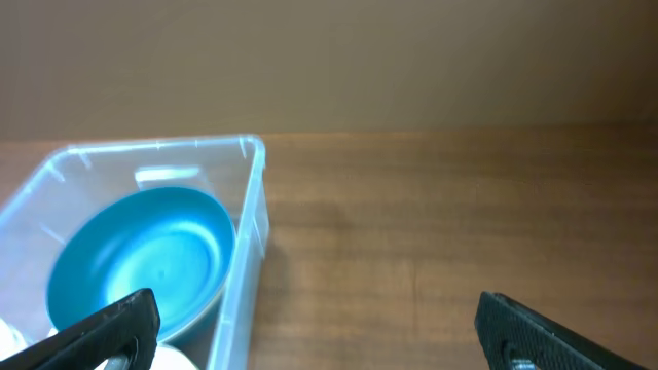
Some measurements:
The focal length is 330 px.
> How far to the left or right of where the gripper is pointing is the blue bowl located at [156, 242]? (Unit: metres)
0.220 m left
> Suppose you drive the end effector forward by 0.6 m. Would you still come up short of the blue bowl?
No
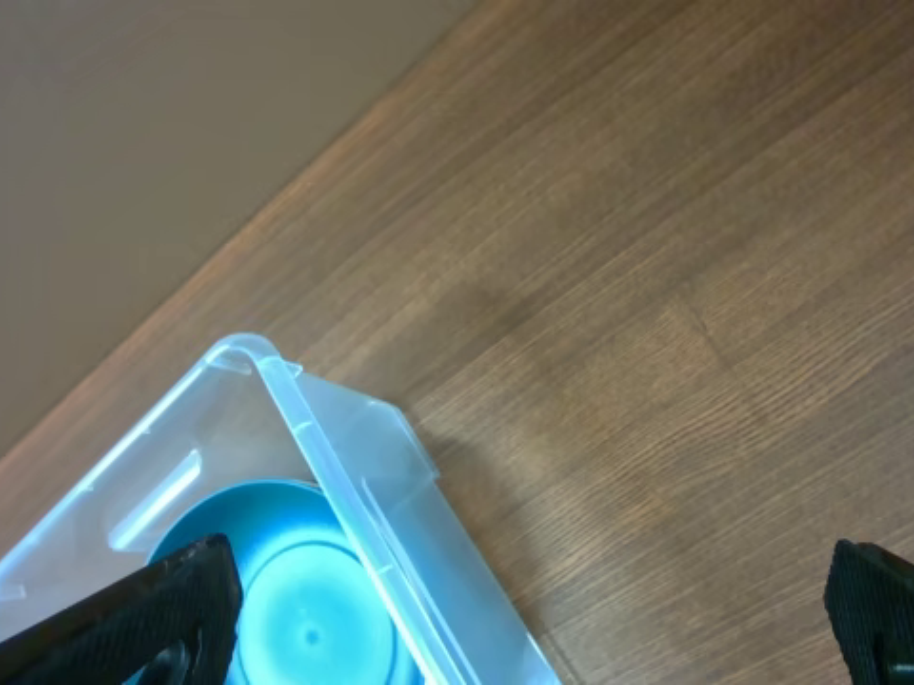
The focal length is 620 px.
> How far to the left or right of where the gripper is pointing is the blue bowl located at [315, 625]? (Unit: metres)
0.146 m left
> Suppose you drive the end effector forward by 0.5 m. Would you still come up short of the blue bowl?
No
